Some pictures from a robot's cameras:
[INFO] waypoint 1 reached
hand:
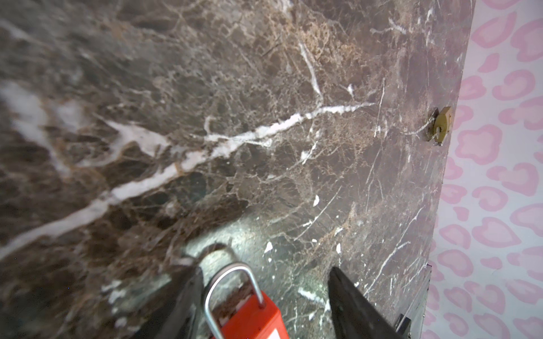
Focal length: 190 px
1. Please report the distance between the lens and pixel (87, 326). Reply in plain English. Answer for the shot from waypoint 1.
It's about 7.2 cm away.
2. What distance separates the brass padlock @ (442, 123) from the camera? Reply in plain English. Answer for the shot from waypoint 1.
32.7 cm.
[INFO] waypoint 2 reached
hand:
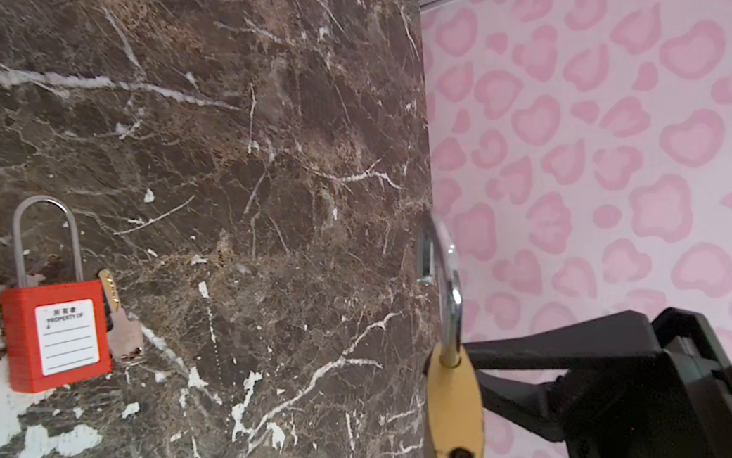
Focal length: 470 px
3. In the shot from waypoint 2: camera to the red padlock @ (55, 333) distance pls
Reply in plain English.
Depth: 21.6 cm.
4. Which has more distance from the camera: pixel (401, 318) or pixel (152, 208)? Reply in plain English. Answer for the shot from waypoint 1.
Farther: pixel (401, 318)
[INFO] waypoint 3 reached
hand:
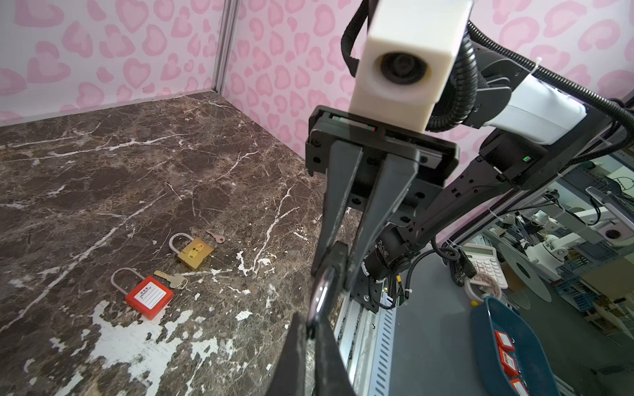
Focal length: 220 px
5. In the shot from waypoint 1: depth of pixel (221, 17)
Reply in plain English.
Maybe 8.5 cm.
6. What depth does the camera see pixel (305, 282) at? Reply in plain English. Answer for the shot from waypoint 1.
It's 15.9 cm away.
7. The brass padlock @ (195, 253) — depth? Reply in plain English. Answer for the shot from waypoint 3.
Maybe 39.4 cm.
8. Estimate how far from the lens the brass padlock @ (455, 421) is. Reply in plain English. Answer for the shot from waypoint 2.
Close to 14.4 cm.
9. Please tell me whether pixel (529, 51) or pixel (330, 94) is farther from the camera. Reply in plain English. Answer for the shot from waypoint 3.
Pixel (330, 94) is more distant.
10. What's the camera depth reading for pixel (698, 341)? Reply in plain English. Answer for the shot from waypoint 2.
Looks like 17.4 cm.
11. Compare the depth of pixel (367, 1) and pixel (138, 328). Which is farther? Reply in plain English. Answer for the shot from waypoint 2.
pixel (367, 1)
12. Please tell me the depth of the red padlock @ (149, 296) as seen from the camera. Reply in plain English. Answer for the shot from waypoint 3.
Looks like 32.2 cm.
